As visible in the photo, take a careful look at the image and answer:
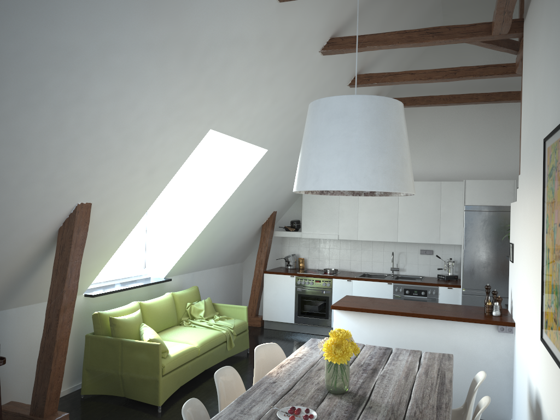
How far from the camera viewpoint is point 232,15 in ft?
11.6

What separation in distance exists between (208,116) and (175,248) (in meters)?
2.46

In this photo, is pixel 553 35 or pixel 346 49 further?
pixel 346 49

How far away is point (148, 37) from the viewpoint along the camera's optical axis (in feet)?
10.1

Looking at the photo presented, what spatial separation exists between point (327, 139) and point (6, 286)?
2921 millimetres

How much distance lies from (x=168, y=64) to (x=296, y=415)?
243 cm

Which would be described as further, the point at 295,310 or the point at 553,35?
the point at 295,310

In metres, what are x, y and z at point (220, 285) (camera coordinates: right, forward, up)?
(-0.95, 7.79, -1.21)

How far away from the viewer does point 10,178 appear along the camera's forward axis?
10.1ft

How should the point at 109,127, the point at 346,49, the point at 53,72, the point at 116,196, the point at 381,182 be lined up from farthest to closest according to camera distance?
the point at 346,49, the point at 116,196, the point at 109,127, the point at 53,72, the point at 381,182

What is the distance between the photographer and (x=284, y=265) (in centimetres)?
833

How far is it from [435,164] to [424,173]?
0.20m

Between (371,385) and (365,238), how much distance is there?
4.51 m

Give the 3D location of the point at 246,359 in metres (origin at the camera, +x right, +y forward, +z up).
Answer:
(-0.41, 6.07, -1.86)

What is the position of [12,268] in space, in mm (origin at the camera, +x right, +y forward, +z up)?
(-2067, 3745, -450)

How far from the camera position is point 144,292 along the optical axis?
5903mm

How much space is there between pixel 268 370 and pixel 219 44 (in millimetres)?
2517

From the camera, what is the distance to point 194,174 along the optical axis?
6147 mm

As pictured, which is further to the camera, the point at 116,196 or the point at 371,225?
the point at 371,225

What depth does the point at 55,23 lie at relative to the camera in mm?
2525

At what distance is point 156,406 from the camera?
4.51 metres

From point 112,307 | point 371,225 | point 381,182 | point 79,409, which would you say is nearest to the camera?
point 381,182

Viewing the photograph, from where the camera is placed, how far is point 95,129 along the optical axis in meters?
3.33
